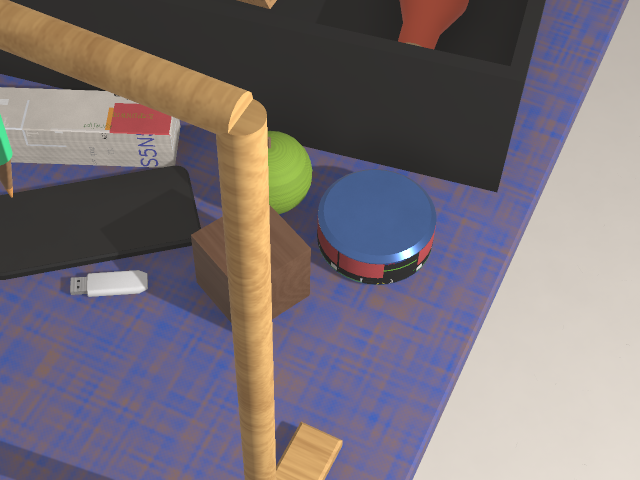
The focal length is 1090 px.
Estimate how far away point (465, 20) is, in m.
0.94
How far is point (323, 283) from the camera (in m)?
0.78
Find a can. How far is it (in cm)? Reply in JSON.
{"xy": [376, 226], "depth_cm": 76.7}
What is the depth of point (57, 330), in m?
0.75
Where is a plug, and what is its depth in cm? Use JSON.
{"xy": [110, 283], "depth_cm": 76.7}
